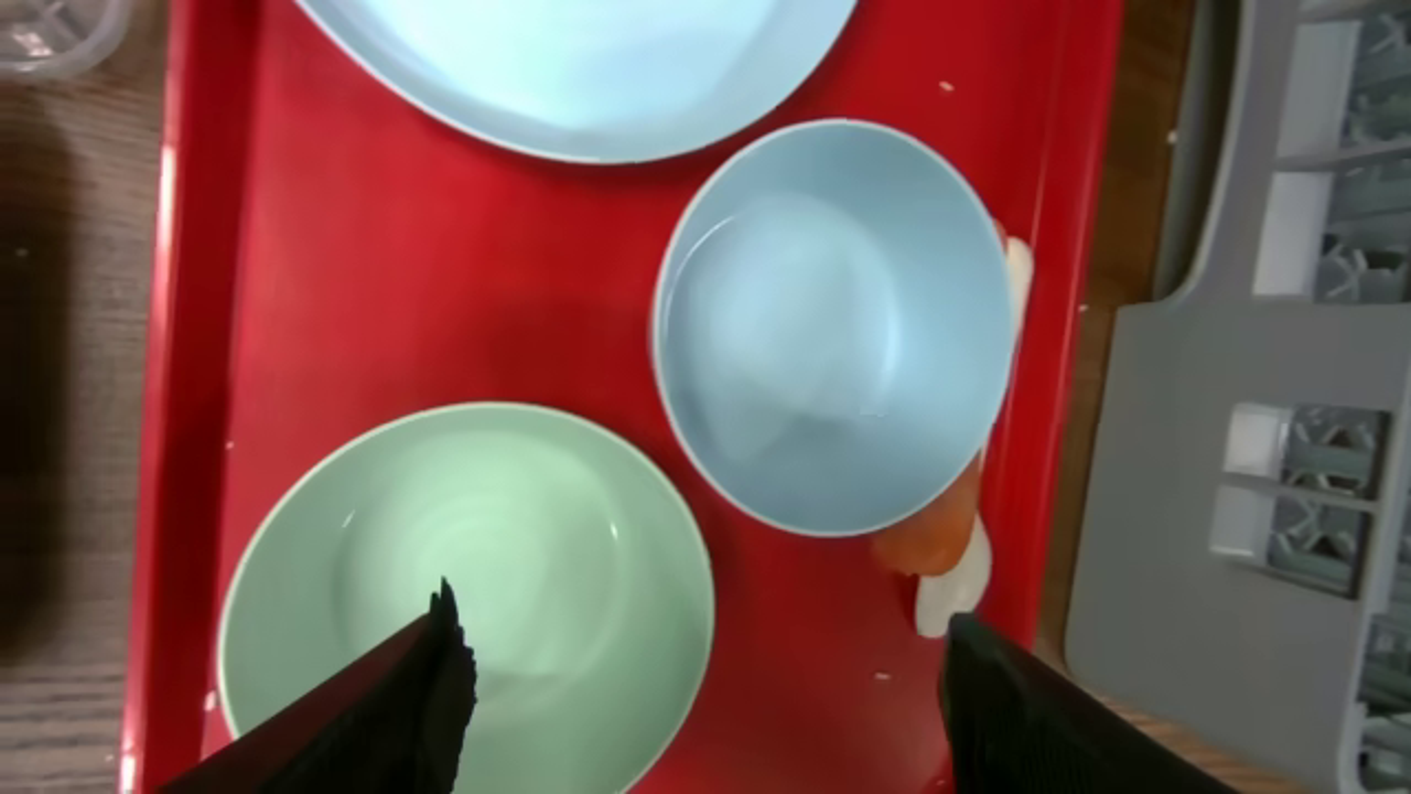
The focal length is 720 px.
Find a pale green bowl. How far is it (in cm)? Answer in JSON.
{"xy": [492, 495], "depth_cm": 22.1}
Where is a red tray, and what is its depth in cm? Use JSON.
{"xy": [400, 263], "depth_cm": 20.9}
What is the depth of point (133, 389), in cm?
19.2
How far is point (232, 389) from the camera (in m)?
0.197
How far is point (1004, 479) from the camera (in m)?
0.290
